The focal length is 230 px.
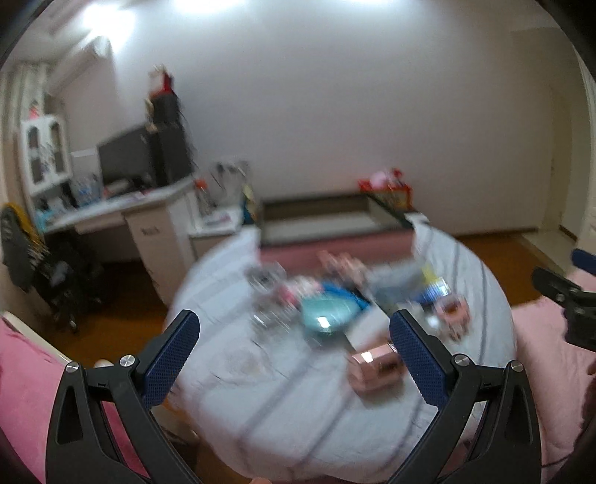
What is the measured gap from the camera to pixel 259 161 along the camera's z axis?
1.454 metres

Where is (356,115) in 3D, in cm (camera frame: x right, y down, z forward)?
(42.7, -85.7, 131.1)

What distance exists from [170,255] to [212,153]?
74.1 cm

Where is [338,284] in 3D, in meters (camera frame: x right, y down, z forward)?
(0.068, 0.059, 0.333)

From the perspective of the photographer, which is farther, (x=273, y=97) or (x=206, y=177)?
(x=206, y=177)

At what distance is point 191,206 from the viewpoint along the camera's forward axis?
4.293 ft

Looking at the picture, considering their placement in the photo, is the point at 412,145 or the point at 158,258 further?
the point at 412,145

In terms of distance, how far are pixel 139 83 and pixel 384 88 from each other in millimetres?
1782

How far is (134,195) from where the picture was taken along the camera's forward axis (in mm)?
1164

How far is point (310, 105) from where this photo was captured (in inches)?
50.51

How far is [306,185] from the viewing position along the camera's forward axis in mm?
1536

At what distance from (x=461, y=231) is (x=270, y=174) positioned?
174.9 centimetres

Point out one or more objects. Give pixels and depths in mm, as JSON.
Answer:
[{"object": "round counter", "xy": [261, 410], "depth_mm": 172}]

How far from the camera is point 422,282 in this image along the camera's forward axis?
29.1 cm

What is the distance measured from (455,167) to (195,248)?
2.018 meters

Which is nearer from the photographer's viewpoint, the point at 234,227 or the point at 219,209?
the point at 234,227

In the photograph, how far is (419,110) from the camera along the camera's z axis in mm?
1261

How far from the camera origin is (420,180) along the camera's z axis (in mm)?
1506
